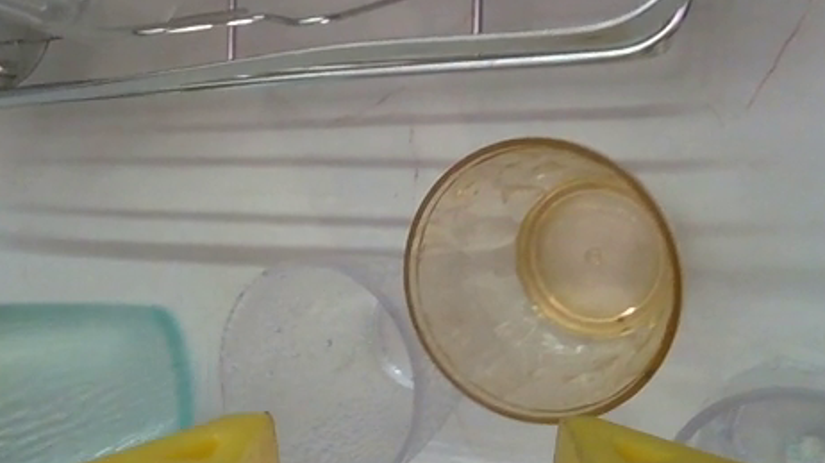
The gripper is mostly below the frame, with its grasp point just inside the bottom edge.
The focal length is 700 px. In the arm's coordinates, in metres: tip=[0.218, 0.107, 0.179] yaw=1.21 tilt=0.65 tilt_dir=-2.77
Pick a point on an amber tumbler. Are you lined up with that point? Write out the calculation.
Amber tumbler: at (543, 277)
Spot straight below the gripper: (630, 297)
Gap right in the image: about -0.031 m
Gap up in the image: about 0.005 m
Image right, in the arm's axes = (cos(yaw), sin(yaw)) = (cos(1.21), sin(1.21)) = (0.353, 0.936)
Image up, in the arm's axes = (-sin(yaw), cos(yaw)) = (-0.936, 0.353)
Move = gap right * image right + gap up * image up = -0.031 * (0.353, 0.936) + 0.005 * (-0.936, 0.353) = (-0.016, -0.027) m
Target = tip + move = (0.218, 0.107) + (-0.016, -0.027) = (0.202, 0.080) m
Distance to move = sqrt((-0.016)^2 + (-0.027)^2) = 0.031 m
Lined up (within 0.02 m)? 0.031 >= 0.02, so no
